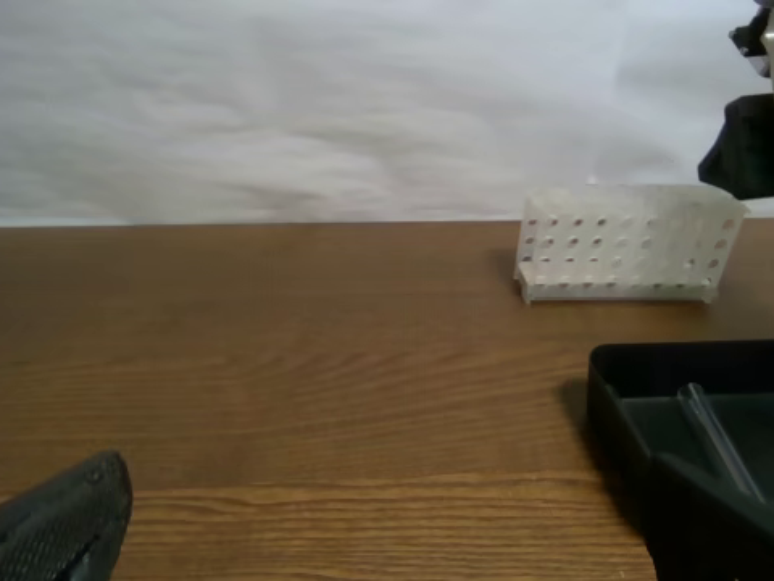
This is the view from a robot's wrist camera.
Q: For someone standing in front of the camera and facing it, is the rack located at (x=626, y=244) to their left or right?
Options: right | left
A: left
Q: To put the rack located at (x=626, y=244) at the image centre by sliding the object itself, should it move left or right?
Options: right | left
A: left
